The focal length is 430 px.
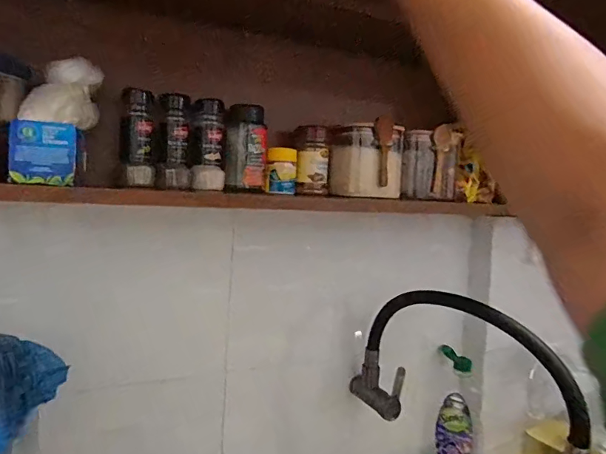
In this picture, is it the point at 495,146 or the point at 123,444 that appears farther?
the point at 123,444

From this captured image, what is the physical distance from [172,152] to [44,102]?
0.159 meters

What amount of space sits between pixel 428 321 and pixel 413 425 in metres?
0.188

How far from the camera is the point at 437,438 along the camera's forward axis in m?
0.826

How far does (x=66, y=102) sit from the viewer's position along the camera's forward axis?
411mm

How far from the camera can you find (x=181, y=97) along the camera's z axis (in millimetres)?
532

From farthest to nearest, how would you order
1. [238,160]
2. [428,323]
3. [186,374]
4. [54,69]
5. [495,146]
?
[428,323] → [186,374] → [238,160] → [54,69] → [495,146]

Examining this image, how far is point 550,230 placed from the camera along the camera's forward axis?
22.8 cm

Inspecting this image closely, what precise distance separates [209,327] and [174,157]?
26.3 centimetres

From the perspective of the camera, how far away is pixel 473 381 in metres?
0.818

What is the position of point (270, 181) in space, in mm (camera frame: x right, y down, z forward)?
(-47, -65, 594)

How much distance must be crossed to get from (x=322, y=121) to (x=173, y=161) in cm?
24.0

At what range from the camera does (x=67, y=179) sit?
0.401 meters

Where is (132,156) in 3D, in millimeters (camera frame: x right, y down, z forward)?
(-212, -88, 508)

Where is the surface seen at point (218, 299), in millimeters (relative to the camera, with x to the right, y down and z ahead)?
(-129, 109, 642)

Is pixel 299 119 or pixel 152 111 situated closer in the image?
pixel 152 111

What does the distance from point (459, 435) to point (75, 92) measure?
0.820m

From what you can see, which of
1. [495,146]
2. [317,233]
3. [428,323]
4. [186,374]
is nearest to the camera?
[495,146]

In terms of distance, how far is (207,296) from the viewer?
637 millimetres

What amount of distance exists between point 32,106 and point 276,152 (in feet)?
1.016

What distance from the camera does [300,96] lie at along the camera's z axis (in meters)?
0.641

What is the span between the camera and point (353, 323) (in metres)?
0.816

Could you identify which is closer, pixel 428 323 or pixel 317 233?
pixel 317 233
